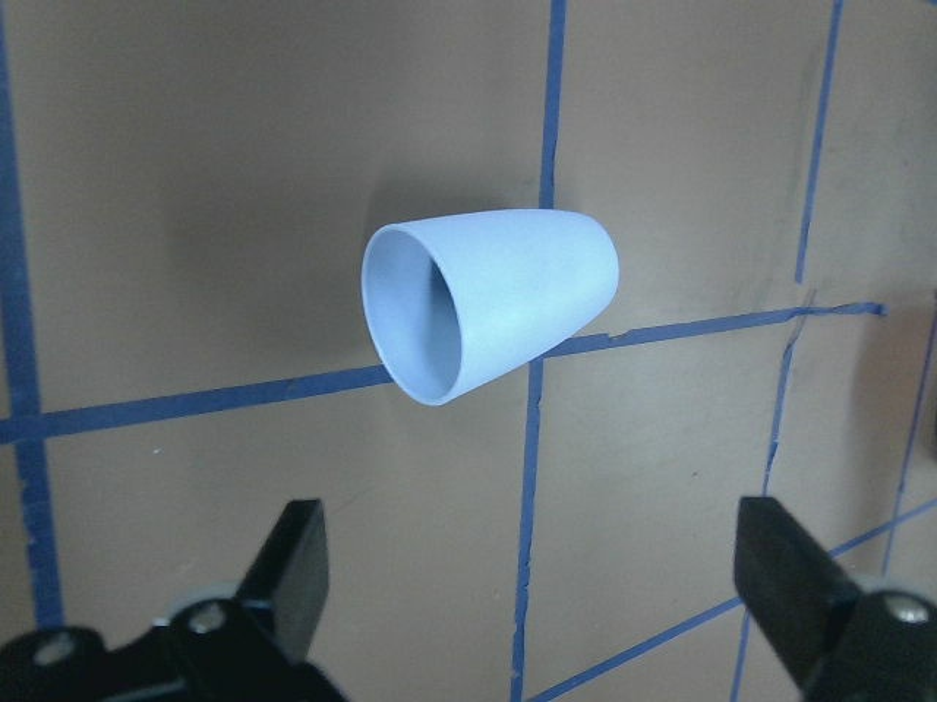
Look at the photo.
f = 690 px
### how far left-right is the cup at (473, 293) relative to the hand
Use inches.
Left 0.7 in

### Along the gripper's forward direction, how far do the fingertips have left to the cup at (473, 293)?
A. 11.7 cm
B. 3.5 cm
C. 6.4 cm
A.

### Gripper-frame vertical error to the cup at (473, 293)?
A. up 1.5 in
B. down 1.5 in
A.

